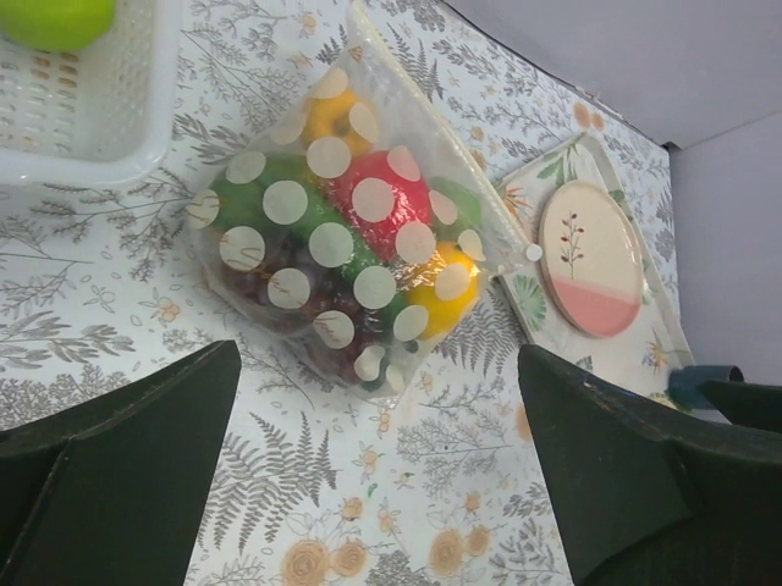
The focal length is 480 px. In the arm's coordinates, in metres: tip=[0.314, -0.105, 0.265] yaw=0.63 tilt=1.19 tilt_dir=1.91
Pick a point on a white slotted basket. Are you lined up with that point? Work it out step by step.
White slotted basket: pixel (86, 116)
Spot straight below the gripper: (182, 382)
Error right in the picture: about -0.084 m
Error up in the picture: about 0.182 m
Picture right, in the arm's axes = (cos(yaw), sin(yaw)) = (cos(0.63), sin(0.63)) = (0.808, 0.589)
Picture up, in the arm's axes = (-sin(yaw), cos(yaw)) = (-0.589, 0.808)
Move = error right * picture right + error up * picture up = -0.084 * (0.808, 0.589) + 0.182 * (-0.589, 0.808) = (-0.175, 0.098) m
Goal = tip + move = (0.314, -0.105) + (-0.175, 0.098) = (0.139, -0.007) m
Length of the move = sqrt((-0.175)^2 + 0.098^2) = 0.201 m
Lined up (within 0.02 m)? 0.201 >= 0.02, so no
